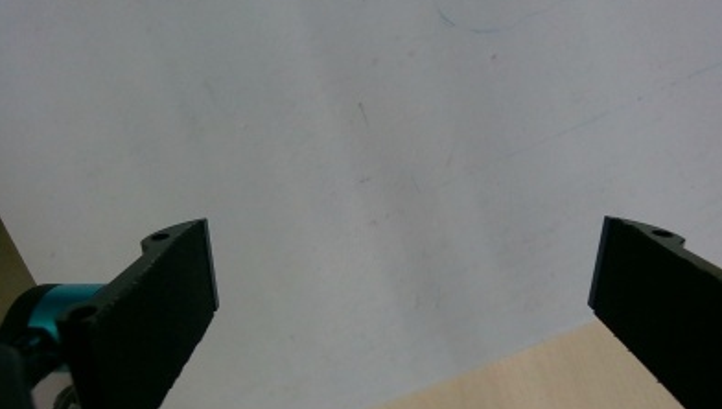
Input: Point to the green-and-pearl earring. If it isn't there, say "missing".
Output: missing
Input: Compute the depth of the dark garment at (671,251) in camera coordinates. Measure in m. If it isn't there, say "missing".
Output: missing
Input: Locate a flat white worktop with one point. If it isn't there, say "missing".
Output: (365,126)
